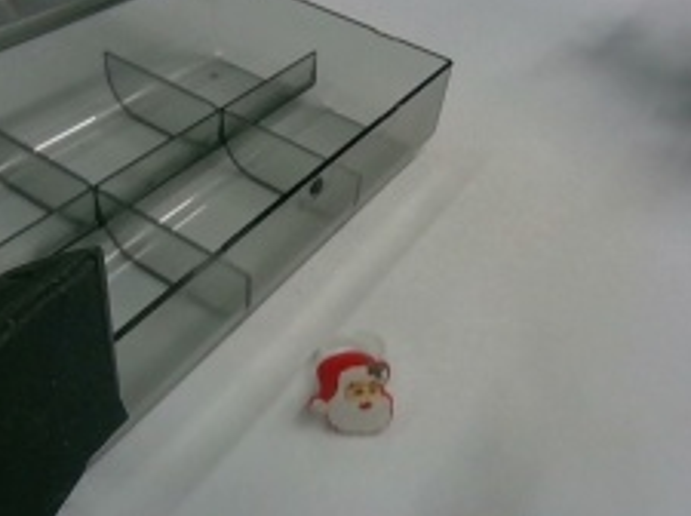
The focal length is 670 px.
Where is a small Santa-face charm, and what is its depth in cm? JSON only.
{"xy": [351, 400], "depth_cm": 17.9}
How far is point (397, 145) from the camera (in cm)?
24.8
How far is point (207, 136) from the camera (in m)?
0.247
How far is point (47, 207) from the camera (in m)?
0.226
